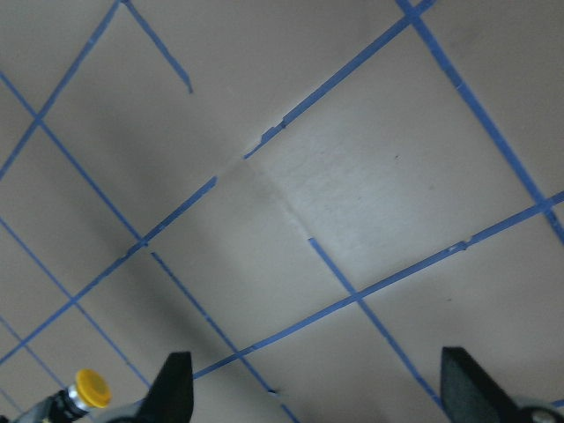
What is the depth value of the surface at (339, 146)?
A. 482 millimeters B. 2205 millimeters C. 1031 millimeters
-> A
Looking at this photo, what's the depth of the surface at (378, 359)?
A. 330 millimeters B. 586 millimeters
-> B
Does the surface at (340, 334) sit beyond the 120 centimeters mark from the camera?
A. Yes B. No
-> B
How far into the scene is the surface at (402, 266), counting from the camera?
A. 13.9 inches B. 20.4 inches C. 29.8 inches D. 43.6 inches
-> B
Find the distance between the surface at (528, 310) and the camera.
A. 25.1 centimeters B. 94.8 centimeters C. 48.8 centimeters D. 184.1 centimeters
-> C
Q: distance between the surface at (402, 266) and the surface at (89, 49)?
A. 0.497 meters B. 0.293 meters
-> A
